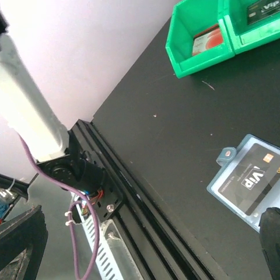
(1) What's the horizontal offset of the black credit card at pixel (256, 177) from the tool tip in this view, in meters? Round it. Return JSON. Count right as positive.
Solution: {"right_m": 0.14}
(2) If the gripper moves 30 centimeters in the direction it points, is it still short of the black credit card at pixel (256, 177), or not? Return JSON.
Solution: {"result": false}
